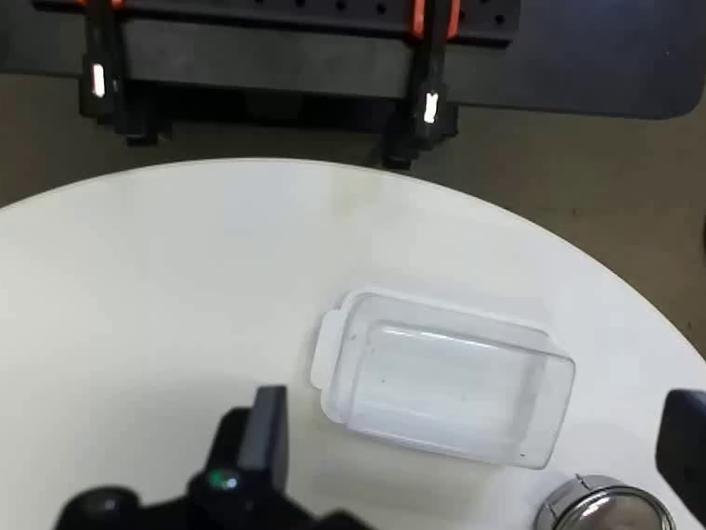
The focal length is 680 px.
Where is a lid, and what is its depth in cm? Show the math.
Location: (604, 523)
Opposite edges: (536, 524), (671, 517)
Span in pixels = √((671 - 536)² + (524 - 517)²) = 135 px
Physical span ≈ 9.7 cm
Distance = focal length · physical span / span in pixels = 680 · 9.7 / 135 = 48.9 cm
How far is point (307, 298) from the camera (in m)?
0.487
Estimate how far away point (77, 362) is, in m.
0.483
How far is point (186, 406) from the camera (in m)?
0.494
